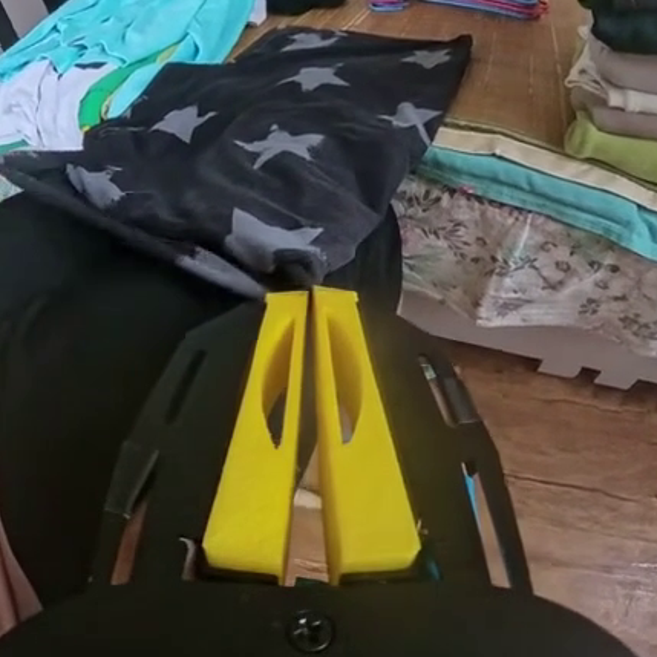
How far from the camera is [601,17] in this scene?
11.40 inches

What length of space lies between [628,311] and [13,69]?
1.317m

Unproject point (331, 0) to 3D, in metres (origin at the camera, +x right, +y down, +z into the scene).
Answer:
(0.013, -0.712, 0.770)

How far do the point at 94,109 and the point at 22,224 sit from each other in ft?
1.162

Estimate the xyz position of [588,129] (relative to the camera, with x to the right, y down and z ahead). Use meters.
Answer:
(0.305, -0.225, 0.412)

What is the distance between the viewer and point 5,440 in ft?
0.620

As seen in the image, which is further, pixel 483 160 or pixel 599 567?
pixel 599 567

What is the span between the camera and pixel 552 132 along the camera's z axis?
18.61 inches

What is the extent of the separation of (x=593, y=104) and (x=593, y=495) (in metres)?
0.764

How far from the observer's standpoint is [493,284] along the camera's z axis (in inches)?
23.91

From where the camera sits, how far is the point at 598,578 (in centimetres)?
69.6

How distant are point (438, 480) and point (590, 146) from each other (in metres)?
0.507

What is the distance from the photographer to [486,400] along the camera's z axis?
3.022 feet

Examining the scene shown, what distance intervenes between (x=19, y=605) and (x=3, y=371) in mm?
139

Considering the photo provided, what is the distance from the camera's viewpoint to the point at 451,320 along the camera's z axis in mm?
843

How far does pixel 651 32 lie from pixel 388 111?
0.297 m

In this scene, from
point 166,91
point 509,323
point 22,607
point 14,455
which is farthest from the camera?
point 509,323

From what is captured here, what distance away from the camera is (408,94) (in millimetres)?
476

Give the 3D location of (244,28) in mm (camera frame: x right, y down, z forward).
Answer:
(-175, -632, 759)

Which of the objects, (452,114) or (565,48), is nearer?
(452,114)

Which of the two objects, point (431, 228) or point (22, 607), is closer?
point (22, 607)

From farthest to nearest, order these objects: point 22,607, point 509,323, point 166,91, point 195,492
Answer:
point 509,323
point 166,91
point 22,607
point 195,492

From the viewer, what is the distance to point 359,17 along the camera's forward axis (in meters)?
0.732
